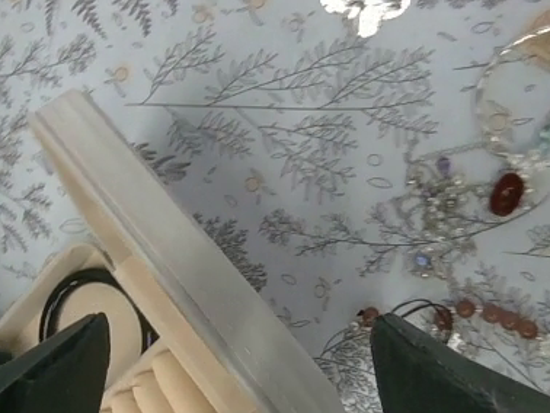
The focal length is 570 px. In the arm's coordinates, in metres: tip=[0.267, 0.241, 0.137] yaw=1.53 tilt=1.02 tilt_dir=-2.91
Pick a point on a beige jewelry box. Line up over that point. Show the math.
Beige jewelry box: at (224, 399)
Where the gripper would land: (268, 322)
Offset right in the picture ≈ -0.054 m
Offset up in the picture ≈ -0.037 m
Picture right, in the arm's axes = (cos(yaw), sin(yaw)) = (cos(1.53), sin(1.53)) = (0.041, 0.999)
Picture up, in the arm's axes = (-sin(yaw), cos(yaw)) = (-0.999, 0.041)
Move = offset right × picture right + offset up × picture up = -0.054 × (0.041, 0.999) + (-0.037) × (-0.999, 0.041) = (0.035, -0.055) m
Target = tip + move = (0.267, 0.241) + (0.035, -0.055) = (0.302, 0.186) m
Distance to move = √(0.035² + (-0.055)²) = 0.065 m
Lined up to begin with (within 0.02 m)? 0.065 ≥ 0.02, so no
